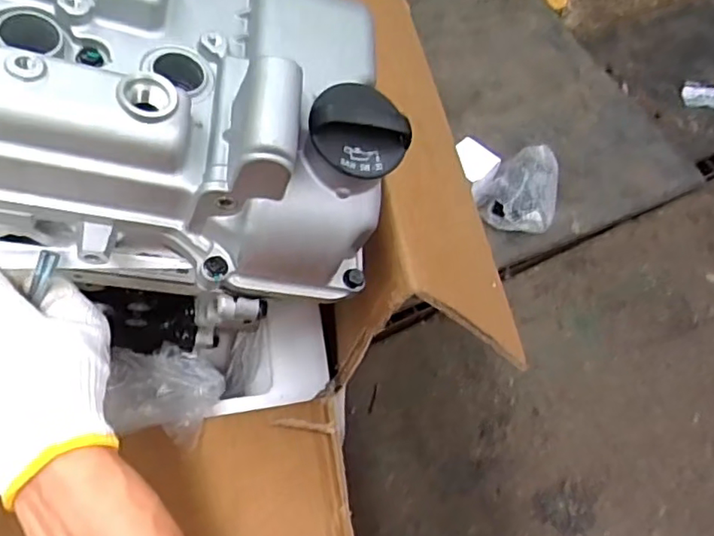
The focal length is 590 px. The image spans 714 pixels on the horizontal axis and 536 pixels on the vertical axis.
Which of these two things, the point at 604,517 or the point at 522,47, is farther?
the point at 522,47

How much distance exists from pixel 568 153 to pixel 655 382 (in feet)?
1.35

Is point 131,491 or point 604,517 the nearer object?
point 131,491

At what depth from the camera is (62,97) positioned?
0.29 metres

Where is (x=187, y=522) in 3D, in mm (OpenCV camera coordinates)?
(-123, 184, 434)

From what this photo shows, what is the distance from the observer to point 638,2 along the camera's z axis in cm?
127.3

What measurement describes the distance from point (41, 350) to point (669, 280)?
2.929ft

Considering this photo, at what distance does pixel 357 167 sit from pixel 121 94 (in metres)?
0.12

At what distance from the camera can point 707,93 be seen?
1.11 m

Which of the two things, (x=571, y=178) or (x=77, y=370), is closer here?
(x=77, y=370)

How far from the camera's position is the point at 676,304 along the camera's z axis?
903 millimetres

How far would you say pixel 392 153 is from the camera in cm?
31.7

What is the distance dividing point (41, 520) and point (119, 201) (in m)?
0.18

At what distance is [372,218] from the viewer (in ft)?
1.11

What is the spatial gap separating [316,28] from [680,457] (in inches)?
30.37

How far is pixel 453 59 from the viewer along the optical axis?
1.11m

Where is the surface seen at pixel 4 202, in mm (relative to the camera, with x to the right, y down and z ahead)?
(-185, -35, 318)

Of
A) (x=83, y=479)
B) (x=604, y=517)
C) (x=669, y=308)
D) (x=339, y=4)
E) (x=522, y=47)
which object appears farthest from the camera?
(x=522, y=47)

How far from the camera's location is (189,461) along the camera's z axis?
0.47 meters

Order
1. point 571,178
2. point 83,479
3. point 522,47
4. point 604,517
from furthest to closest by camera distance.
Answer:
point 522,47 > point 571,178 > point 604,517 > point 83,479

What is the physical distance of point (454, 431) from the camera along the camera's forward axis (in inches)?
30.87

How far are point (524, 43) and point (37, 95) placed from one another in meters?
1.05

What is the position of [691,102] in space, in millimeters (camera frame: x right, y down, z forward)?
(648, -322, 1124)
